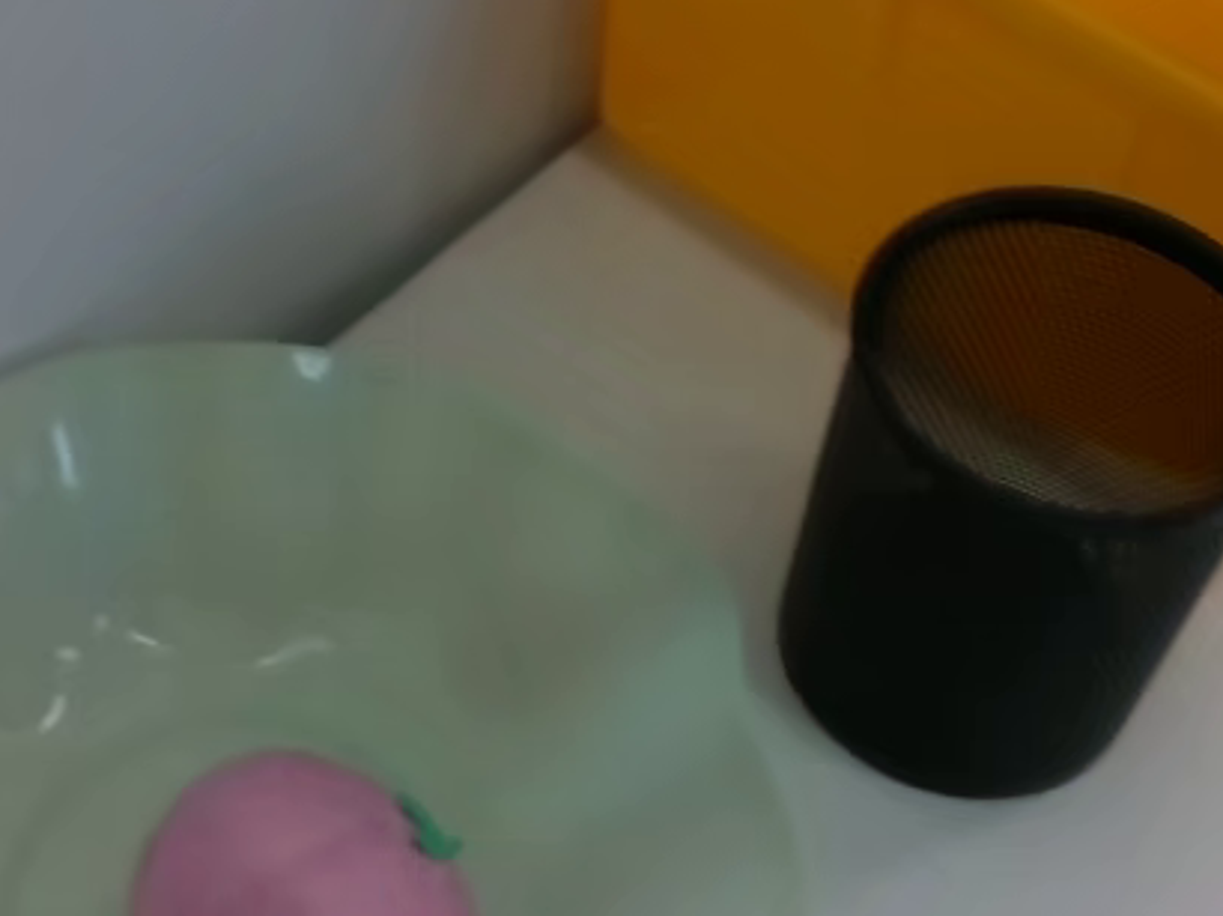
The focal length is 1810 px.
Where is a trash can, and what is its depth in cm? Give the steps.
Position in the image: (1075, 395)
Opposite edges: (839, 740), (1171, 220)
Size in pixels = √((1171 - 839)² + (740 - 220)²) = 617 px
True size ≈ 12.7 cm
Depth = focal length × true size / size in pixels = 1810 × 12.7 / 617 = 37.3 cm
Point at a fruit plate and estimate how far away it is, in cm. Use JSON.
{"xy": [126, 571], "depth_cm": 40.1}
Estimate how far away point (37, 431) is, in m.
0.383
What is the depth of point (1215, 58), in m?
0.490
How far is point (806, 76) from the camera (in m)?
0.439
